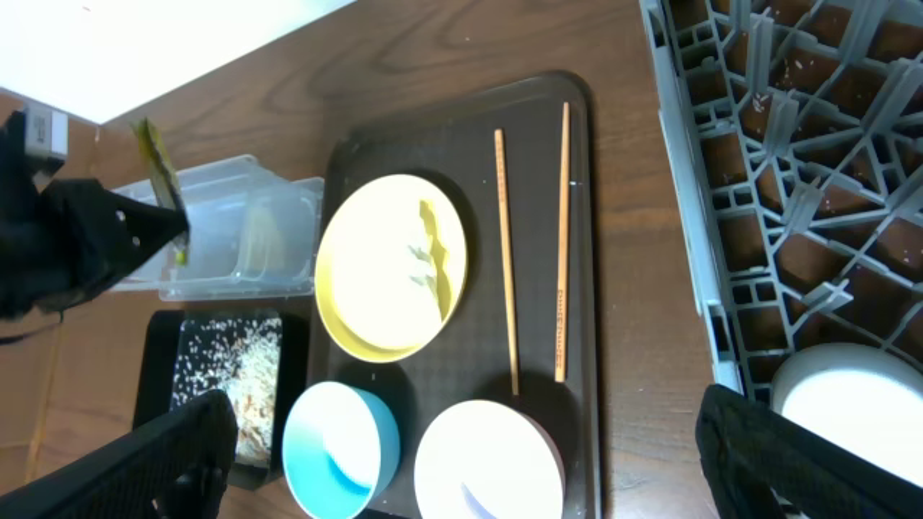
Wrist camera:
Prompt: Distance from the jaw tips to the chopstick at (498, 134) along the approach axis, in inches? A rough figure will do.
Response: 15 inches

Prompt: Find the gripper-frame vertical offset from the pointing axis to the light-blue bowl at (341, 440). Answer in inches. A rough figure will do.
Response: Down by 11 inches

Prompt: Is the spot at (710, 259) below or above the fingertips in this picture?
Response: Above

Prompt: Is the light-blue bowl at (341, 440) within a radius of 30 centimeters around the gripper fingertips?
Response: No

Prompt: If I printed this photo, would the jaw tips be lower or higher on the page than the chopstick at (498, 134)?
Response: Lower

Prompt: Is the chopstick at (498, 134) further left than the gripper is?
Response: No

